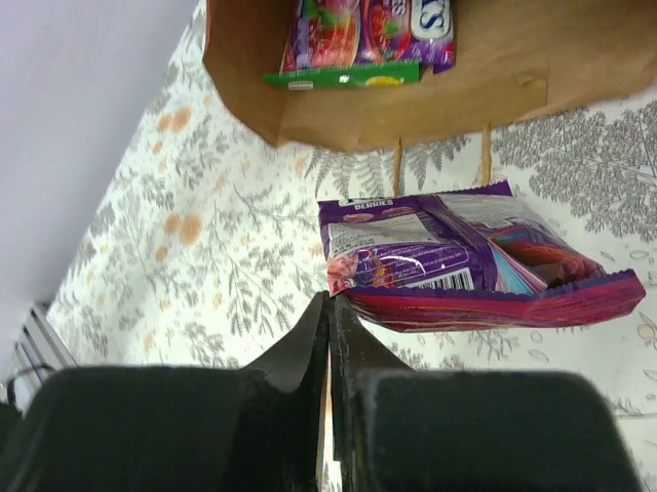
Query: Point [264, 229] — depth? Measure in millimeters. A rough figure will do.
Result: 406 mm.
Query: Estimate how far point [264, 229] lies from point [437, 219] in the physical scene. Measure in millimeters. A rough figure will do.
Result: 245 mm.
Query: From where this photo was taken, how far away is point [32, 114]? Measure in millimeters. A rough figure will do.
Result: 563 mm.
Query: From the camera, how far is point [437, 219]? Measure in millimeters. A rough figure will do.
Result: 192 mm.
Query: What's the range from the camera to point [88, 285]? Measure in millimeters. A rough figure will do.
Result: 572 mm.
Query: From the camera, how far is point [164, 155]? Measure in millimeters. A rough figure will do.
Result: 554 mm.
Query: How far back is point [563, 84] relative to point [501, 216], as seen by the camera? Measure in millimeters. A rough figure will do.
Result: 83 mm.
